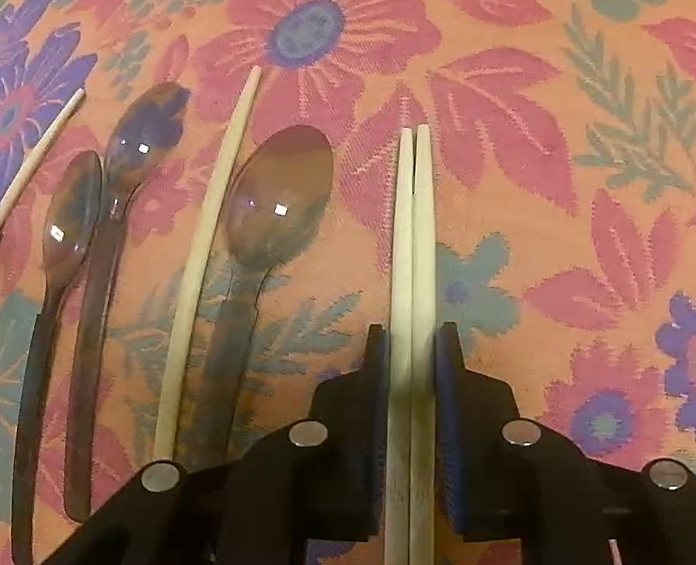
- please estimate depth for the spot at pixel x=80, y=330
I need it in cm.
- I'd say 15.1 centimetres.
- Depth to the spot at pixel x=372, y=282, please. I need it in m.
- Estimated at 0.137 metres.
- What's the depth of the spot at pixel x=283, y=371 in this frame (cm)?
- It's about 13.5 centimetres away.
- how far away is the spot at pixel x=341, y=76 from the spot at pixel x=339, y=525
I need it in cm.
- My estimate is 14.3 centimetres.
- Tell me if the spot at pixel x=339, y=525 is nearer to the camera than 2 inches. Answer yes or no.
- no
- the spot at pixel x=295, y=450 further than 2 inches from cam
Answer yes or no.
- yes
